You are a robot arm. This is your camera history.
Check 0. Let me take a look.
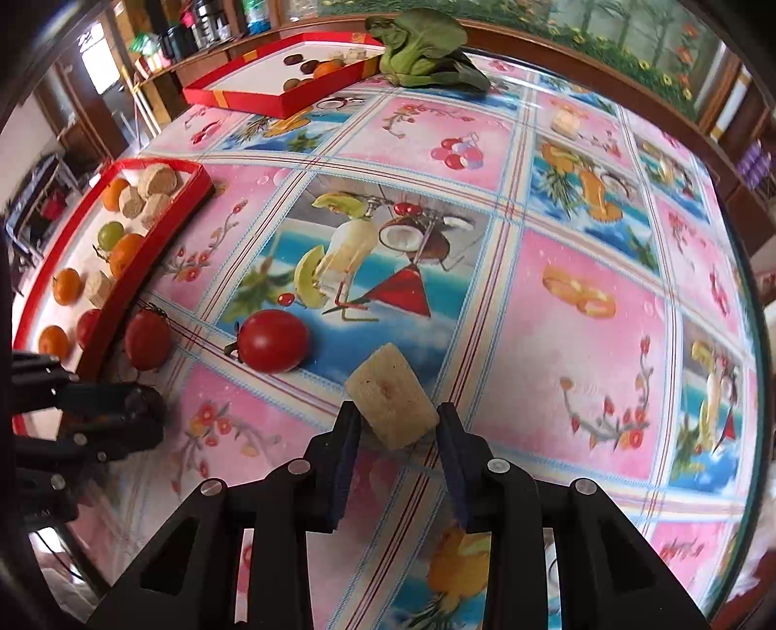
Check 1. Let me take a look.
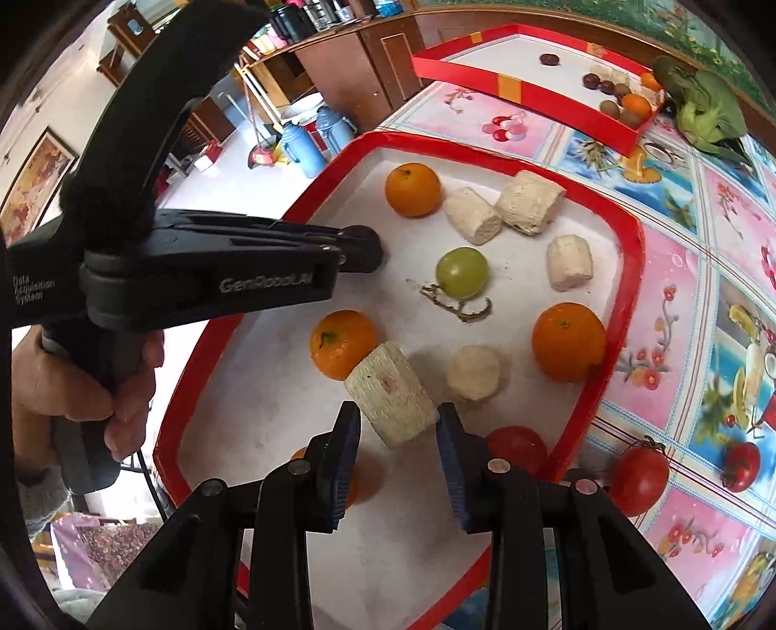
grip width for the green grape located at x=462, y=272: 2.7 centimeters
